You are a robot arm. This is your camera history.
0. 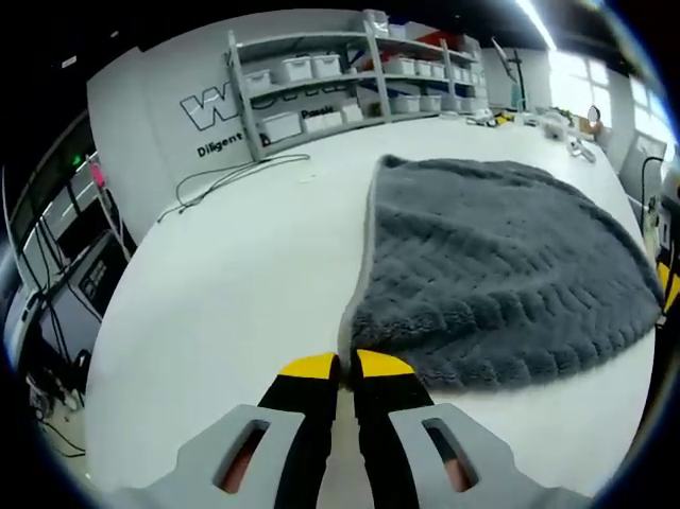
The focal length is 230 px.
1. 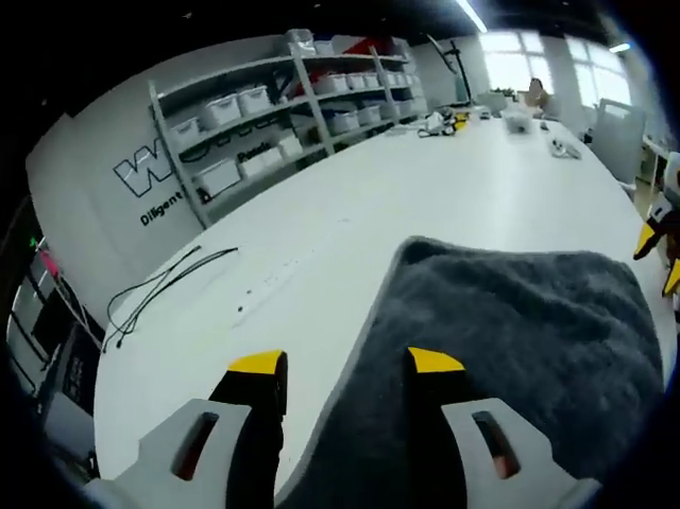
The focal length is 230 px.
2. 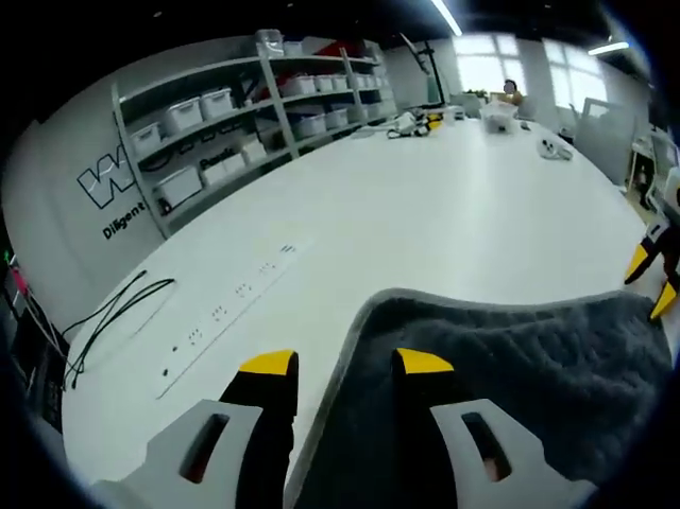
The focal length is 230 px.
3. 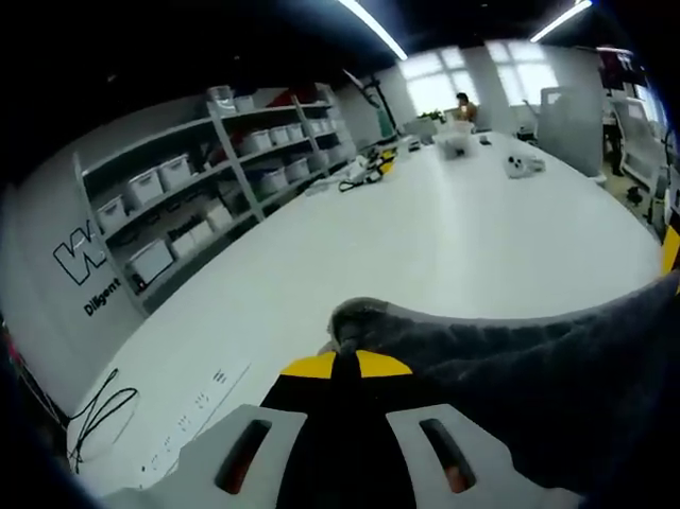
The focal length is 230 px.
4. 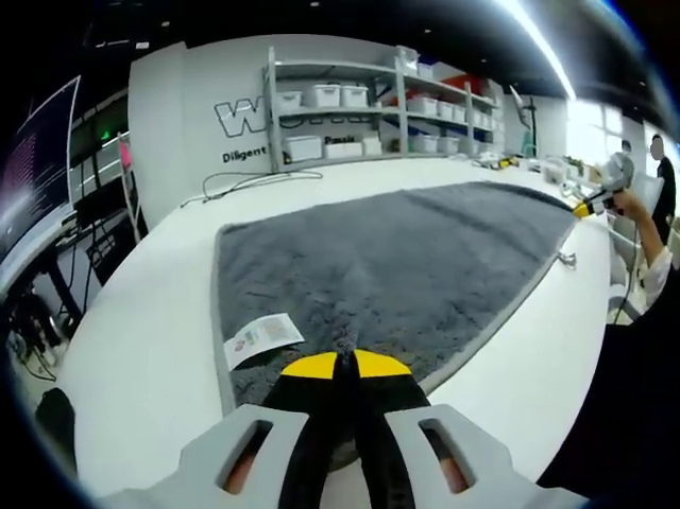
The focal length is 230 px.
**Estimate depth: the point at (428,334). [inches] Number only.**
4.8

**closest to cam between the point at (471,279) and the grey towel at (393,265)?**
point at (471,279)

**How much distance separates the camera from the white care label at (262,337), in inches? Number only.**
5.1

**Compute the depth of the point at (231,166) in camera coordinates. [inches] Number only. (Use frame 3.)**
76.1

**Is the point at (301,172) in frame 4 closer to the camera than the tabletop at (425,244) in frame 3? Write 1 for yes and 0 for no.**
0

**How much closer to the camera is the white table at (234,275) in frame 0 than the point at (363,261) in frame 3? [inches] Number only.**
4.7

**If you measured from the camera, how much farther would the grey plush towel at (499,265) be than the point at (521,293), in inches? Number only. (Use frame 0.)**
0.9

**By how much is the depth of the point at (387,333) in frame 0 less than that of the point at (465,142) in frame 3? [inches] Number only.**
22.0

